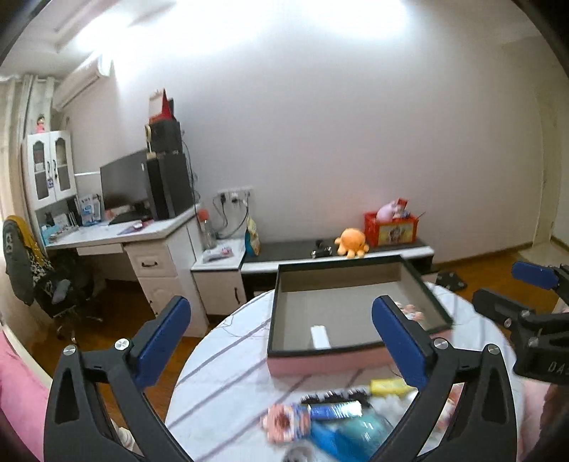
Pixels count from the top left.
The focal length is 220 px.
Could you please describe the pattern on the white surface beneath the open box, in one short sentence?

It has thin, dark lines running across it, like marble veins.

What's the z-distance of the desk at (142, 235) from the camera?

It's roughly 947 millimetres from the lens.

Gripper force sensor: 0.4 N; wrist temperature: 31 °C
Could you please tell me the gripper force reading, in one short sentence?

The gripper force sensor reads 0.4 N.

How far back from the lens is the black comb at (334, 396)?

215 millimetres from the camera.

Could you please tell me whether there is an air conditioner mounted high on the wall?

Yes, there is.

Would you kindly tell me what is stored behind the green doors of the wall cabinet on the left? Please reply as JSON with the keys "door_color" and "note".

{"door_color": "white", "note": "The wall cabinet's doors have white frames with glass panels, not green ones."}

